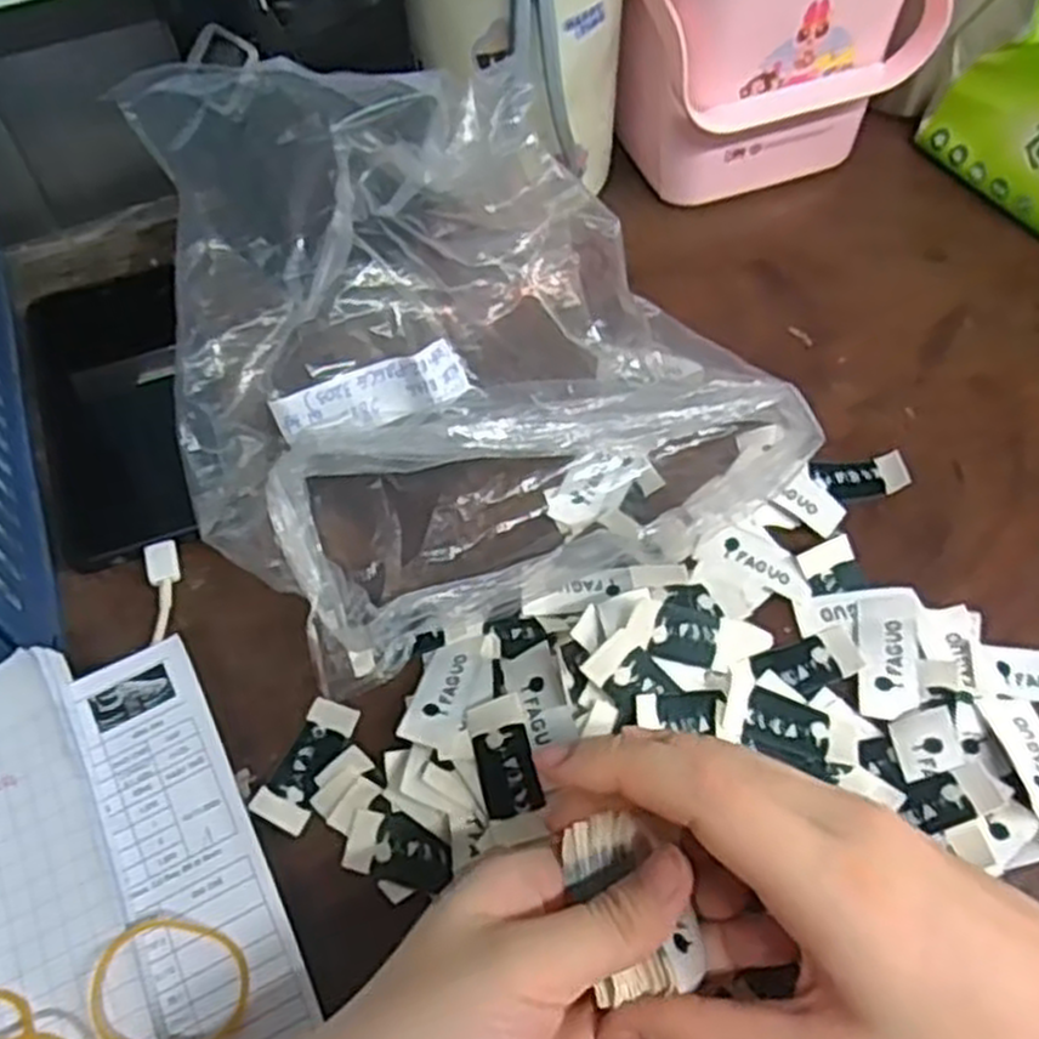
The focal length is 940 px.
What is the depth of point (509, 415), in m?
0.293
